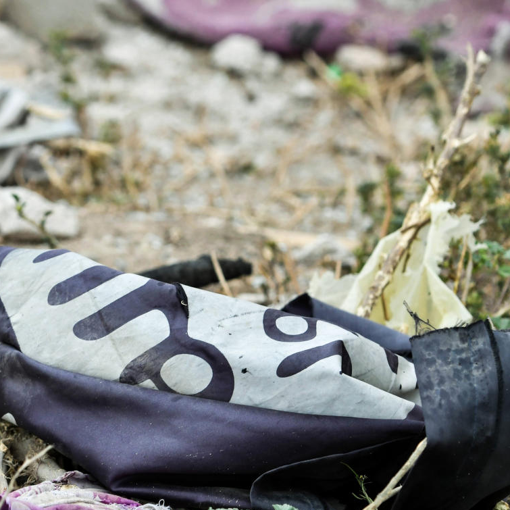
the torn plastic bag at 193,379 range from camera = 0.632 metres.
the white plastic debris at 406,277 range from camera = 0.787 metres.
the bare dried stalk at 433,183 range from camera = 0.808 metres.
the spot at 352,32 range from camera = 1.553 metres.
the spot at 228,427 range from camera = 0.621 metres.
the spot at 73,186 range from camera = 1.287 metres.
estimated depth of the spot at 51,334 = 0.658 metres.
